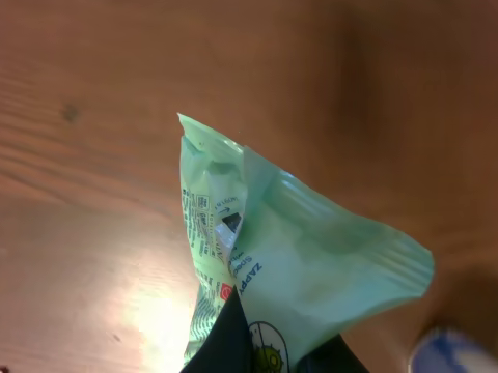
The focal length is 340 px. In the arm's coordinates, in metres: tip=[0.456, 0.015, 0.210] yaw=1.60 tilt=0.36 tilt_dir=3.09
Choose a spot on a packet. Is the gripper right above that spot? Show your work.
Packet: pixel (297, 244)
Going straight down, the gripper lands at: (267, 308)
Gap right in the image ≈ 0.007 m
Gap up in the image ≈ 0.022 m
Image right, in the arm's axes = (cos(yaw), sin(yaw)) = (cos(1.60), sin(1.60)) = (-0.029, 1.000)
Image up, in the arm's axes = (-sin(yaw), cos(yaw)) = (-1.000, -0.029)
Move = gap right · image right + gap up · image up = 0.007 · (-0.029, 1.000) + 0.022 · (-1.000, -0.029) = (-0.022, 0.006) m
Goal = tip + move = (0.456, 0.015) + (-0.022, 0.006) = (0.434, 0.021) m
Distance to move = √((-0.022)² + 0.006²) = 0.023 m
Lined up (within 0.02 m)? 0.023 ≥ 0.02, so no
